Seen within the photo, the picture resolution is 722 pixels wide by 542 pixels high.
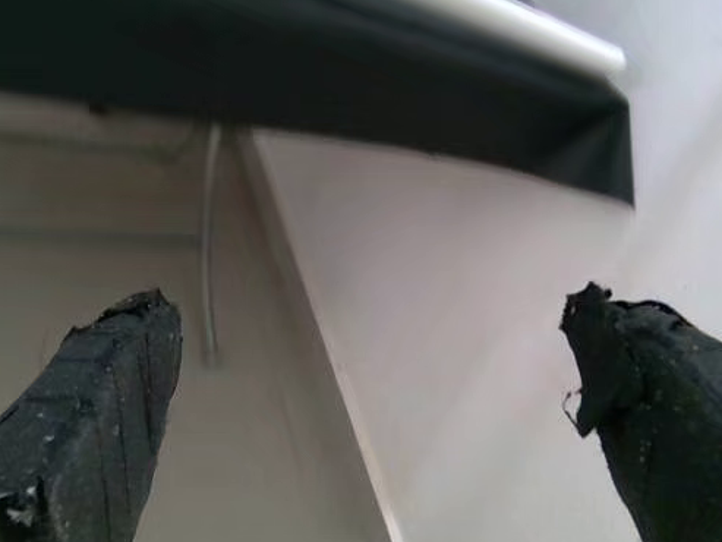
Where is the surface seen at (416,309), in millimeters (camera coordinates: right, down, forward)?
(78, 54, 854)

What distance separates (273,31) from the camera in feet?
1.103

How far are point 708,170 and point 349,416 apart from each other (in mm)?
633

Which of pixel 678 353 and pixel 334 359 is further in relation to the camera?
pixel 334 359

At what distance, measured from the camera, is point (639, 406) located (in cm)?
8.3

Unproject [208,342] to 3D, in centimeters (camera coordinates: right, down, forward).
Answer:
(-24.0, 11.1, 92.4)

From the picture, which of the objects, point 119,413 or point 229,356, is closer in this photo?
point 119,413

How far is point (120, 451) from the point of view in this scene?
0.075 metres

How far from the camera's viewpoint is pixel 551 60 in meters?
0.493

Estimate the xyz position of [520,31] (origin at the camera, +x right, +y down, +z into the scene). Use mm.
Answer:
(123, -185, 458)

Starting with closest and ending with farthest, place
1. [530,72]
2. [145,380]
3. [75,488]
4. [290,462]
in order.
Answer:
1. [75,488]
2. [145,380]
3. [530,72]
4. [290,462]

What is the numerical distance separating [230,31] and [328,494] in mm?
727

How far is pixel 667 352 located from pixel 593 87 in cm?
50.7

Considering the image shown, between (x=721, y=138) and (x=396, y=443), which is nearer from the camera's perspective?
(x=721, y=138)

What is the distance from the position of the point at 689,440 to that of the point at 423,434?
809 millimetres

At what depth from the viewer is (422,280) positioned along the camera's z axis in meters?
0.843

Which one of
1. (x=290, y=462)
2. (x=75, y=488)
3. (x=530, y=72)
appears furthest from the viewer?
(x=290, y=462)

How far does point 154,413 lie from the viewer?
0.089 m

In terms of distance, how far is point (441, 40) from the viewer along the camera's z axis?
42.3cm

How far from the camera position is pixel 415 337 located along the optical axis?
859 millimetres

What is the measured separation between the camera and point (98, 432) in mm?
68

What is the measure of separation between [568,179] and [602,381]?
0.510m

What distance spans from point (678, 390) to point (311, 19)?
1.088ft
